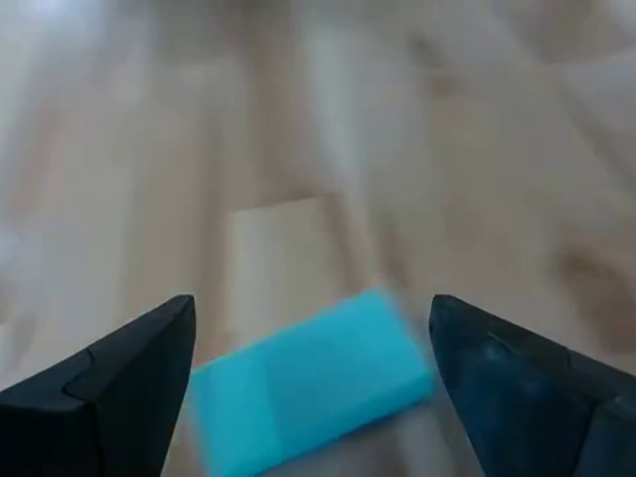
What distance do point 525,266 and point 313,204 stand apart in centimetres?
7.2

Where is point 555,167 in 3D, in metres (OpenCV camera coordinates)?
(0.082, -0.025, 0.156)

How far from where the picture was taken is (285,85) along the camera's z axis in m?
0.201

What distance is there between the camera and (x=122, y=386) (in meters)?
0.063

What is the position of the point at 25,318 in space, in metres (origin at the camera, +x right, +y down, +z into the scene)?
(-0.107, 0.029, 0.147)

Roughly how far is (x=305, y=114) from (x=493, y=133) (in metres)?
0.076

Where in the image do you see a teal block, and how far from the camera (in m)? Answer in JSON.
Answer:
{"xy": [309, 386], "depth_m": 0.111}

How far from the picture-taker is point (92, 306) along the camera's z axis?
0.147 m

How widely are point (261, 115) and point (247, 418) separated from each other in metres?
0.132

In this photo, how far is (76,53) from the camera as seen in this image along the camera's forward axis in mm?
246

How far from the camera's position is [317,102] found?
19.2cm

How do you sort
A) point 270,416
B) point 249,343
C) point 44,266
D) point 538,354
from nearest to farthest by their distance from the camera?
1. point 538,354
2. point 270,416
3. point 249,343
4. point 44,266

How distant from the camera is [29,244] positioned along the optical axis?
16.6 cm

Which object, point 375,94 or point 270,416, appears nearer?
point 270,416

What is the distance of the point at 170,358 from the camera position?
3.29 inches

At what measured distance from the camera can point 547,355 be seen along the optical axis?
0.253 ft

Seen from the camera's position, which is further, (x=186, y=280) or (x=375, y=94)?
(x=375, y=94)

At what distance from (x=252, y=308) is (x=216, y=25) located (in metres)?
0.180
